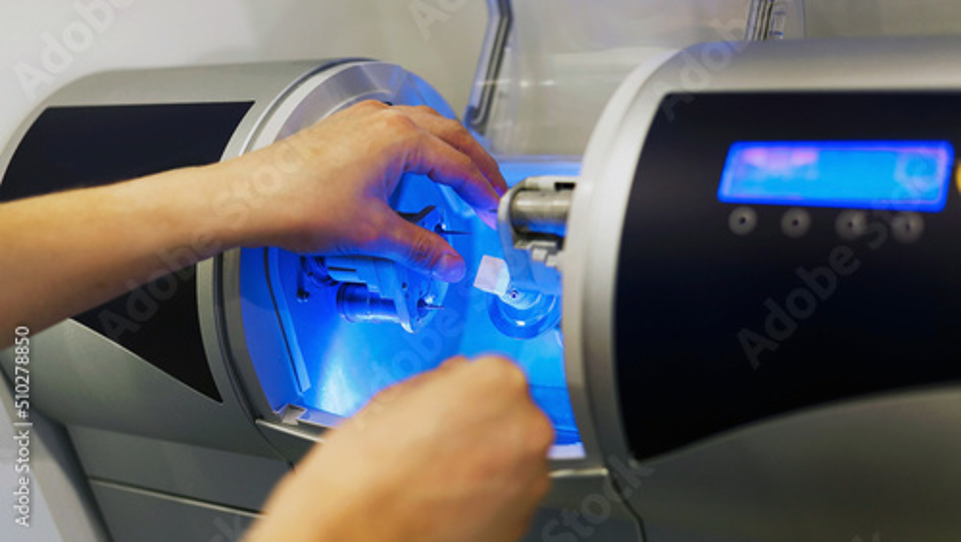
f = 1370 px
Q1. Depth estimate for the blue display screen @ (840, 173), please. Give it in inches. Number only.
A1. 23.9

